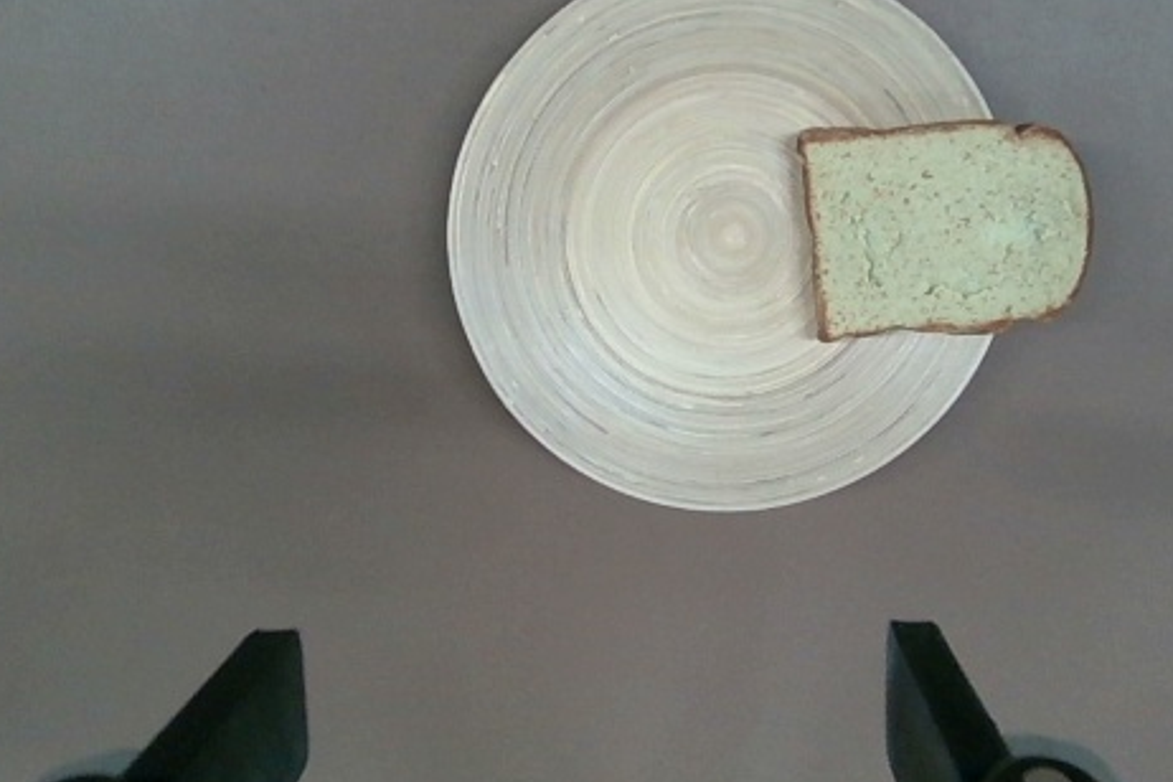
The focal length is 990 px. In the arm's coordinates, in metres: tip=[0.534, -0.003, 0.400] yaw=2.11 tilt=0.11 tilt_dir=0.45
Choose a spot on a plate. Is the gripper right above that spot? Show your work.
Plate: at (628, 237)
Going straight down, the gripper lands at: (651, 243)
Offset right in the picture ≈ -0.013 m
Offset up in the picture ≈ 0.003 m
Picture right, in the arm's axes = (cos(yaw), sin(yaw)) = (cos(2.11), sin(2.11)) = (-0.513, 0.858)
Picture up, in the arm's axes = (-sin(yaw), cos(yaw)) = (-0.858, -0.513)
Move = offset right × picture right + offset up × picture up = -0.013 × (-0.513, 0.858) + 0.003 × (-0.858, -0.513) = (0.004, -0.013) m
Target = tip + move = (0.534, -0.003) + (0.004, -0.013) = (0.538, -0.016) m
Length of the move = √(0.004² + (-0.013)²) = 0.014 m
Lined up (within 0.02 m)? 0.014 < 0.02, so yes
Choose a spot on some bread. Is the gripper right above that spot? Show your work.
Bread: at (945, 232)
Going straight down, the gripper lands at: (651, 243)
Offset right in the picture ≈ 0.153 m
Offset up in the picture ≈ 0.010 m
Picture right, in the arm's axes = (cos(yaw), sin(yaw)) = (cos(2.11), sin(2.11)) = (-0.513, 0.858)
Picture up, in the arm's axes = (-sin(yaw), cos(yaw)) = (-0.858, -0.513)
Move = offset right × picture right + offset up × picture up = 0.153 × (-0.513, 0.858) + 0.010 × (-0.858, -0.513) = (-0.087, 0.126) m
Target = tip + move = (0.534, -0.003) + (-0.087, 0.126) = (0.447, 0.123) m
Length of the move = √((-0.087)² + 0.126²) = 0.153 m
Lined up (within 0.02 m)? 0.153 ≥ 0.02, so no
